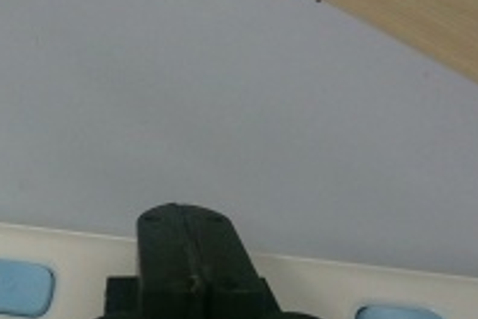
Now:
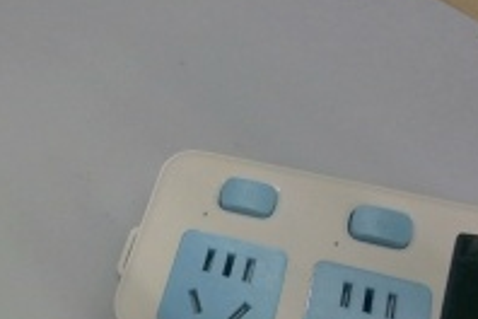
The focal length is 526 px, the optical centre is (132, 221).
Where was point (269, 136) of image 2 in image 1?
[65, 167]
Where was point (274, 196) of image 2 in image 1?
[49, 281]
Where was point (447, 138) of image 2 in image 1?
[287, 150]
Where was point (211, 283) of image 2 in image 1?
out of view
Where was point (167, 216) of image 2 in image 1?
out of view
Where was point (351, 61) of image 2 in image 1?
[165, 54]
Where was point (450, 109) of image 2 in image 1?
[287, 110]
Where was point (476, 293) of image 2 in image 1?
on the gripper
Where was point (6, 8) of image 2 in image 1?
out of view
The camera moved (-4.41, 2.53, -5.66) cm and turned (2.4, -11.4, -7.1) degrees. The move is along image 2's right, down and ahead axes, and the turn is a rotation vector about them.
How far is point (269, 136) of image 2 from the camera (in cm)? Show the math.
Match in image 1: (65, 167)
Lens distortion: small
Corrected for the turn = (65, 167) rotated by (-2.4, 11.4, 7.1) degrees = (176, 188)
Parallax in x = 176 - 269 = -93 px
Pixels from centre = 176 - 132 = 44 px
Depth = (focal length · move right - pixels from centre · move ahead) / parallax = (526 · (-4.41) - 44 · (-5.66)) / (-93) = (-2319.66 - (-249.04)) / (-93) = -2070.62 / (-93) = 22.3 cm
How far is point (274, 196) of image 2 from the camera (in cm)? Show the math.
Match in image 1: (49, 281)
Lens distortion: small
Corrected for the turn = (49, 281) rotated by (-2.4, 11.4, 7.1) degrees = (146, 298)
Parallax in x = 146 - 274 = -128 px
Pixels from centre = 146 - 132 = 14 px
Depth = (focal length · move right - pixels from centre · move ahead) / parallax = (526 · (-4.41) - 14 · (-5.66)) / (-128) = (-2319.66 - (-79.24)) / (-128) = -2240.42 / (-128) = 17.5 cm
